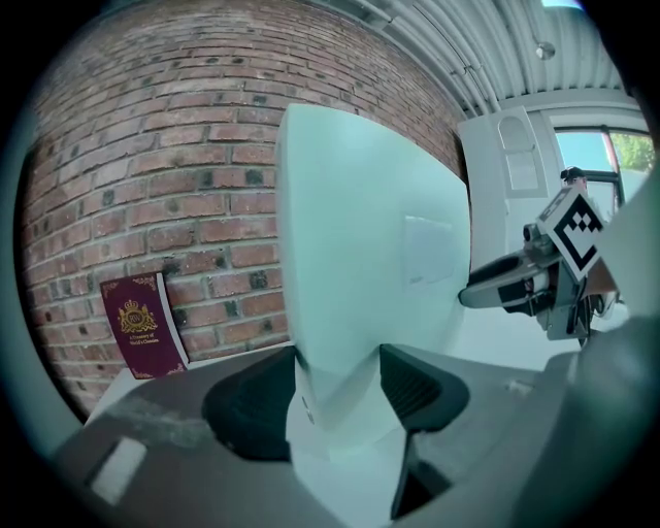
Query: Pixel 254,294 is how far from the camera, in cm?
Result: 32.9 cm
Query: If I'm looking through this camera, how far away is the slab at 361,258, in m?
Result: 0.065 m
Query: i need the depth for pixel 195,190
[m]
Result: 0.240 m
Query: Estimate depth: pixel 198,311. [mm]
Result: 269 mm
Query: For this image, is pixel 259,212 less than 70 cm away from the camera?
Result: yes
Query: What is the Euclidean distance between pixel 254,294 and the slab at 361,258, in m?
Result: 0.332 m
